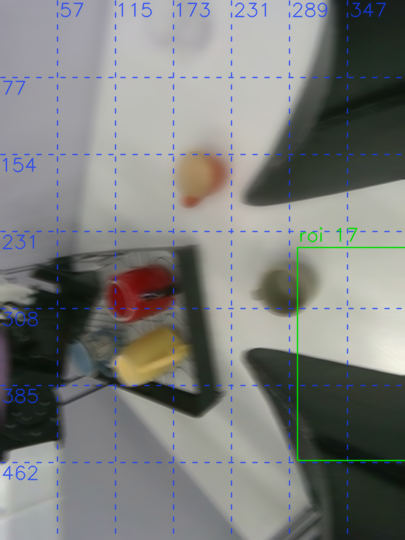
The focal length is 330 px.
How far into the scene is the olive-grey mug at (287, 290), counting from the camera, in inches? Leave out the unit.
17.9
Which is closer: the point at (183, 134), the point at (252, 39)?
point at (252, 39)
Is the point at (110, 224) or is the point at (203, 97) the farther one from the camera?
point at (110, 224)
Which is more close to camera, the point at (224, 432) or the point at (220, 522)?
point at (224, 432)
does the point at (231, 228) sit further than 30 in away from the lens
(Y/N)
N
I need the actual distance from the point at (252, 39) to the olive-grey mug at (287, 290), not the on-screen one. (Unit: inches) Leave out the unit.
12.9
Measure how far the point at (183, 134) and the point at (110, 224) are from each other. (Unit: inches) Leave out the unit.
10.5
